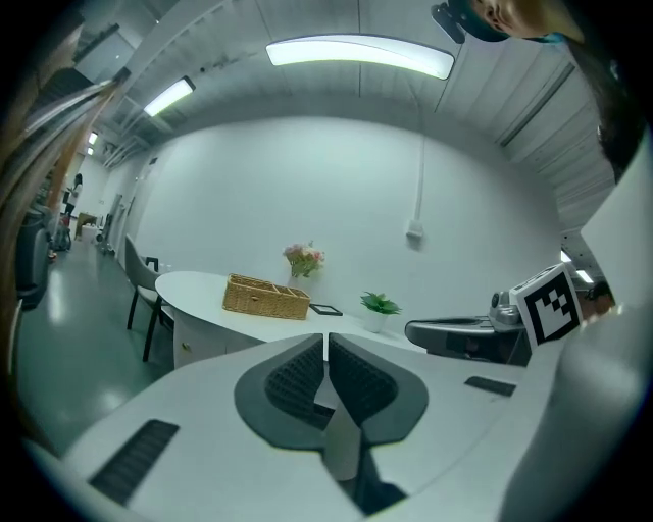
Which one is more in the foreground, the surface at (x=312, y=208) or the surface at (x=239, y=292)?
The surface at (x=239, y=292).
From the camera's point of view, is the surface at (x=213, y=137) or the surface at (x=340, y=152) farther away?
The surface at (x=213, y=137).
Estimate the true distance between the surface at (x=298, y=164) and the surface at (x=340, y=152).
31.6 cm.
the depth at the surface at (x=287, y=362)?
6.7 cm.
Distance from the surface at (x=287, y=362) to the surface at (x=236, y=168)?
154.2 cm.
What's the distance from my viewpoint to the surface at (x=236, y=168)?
111.4 cm.
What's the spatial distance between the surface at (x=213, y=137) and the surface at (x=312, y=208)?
163.1 cm.
